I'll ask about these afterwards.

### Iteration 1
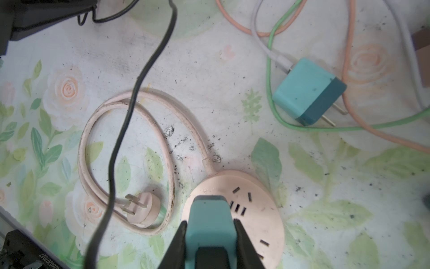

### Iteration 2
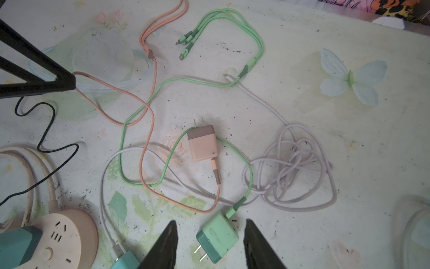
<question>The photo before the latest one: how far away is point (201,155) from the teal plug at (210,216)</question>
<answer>About 10 centimeters.</answer>
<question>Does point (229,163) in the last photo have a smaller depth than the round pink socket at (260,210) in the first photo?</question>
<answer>Nope.</answer>
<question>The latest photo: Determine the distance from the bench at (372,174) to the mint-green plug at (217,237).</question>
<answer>About 24 centimeters.</answer>
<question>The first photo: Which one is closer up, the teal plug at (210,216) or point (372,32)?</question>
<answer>The teal plug at (210,216).</answer>
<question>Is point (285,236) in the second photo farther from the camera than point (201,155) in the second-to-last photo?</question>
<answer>Yep.</answer>
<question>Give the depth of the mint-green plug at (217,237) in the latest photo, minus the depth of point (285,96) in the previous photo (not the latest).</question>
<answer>6 centimeters.</answer>
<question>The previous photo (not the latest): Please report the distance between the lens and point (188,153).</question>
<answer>About 19 centimeters.</answer>
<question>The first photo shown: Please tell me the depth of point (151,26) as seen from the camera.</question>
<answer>About 20 centimeters.</answer>
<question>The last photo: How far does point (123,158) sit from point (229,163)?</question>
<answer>About 18 centimeters.</answer>
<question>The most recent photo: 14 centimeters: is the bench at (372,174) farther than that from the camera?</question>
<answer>Yep.</answer>
